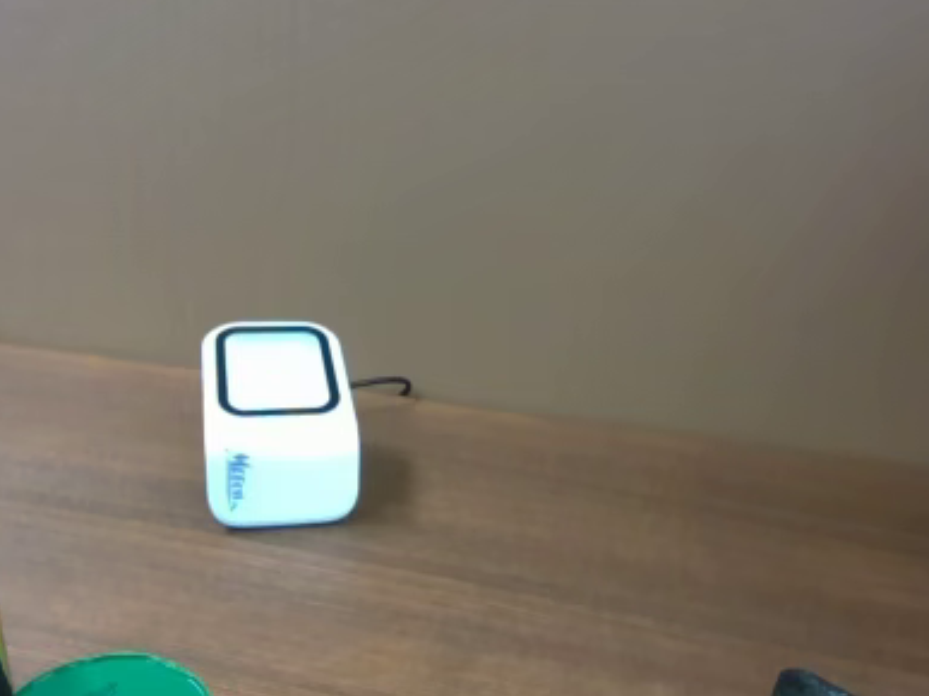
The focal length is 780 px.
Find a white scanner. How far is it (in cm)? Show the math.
Location: (282, 423)
Edge pixels: (204, 426), (355, 421)
Size in pixels = sqrt((355 - 204)^2 + (426 - 421)^2) = 151 px
Physical size: about 8.6 cm
Depth = focal length * physical size / size in pixels = 780 * 8.6 / 151 = 44.4 cm
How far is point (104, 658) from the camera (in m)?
0.241
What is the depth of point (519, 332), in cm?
60.7
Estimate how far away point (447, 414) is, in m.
0.621
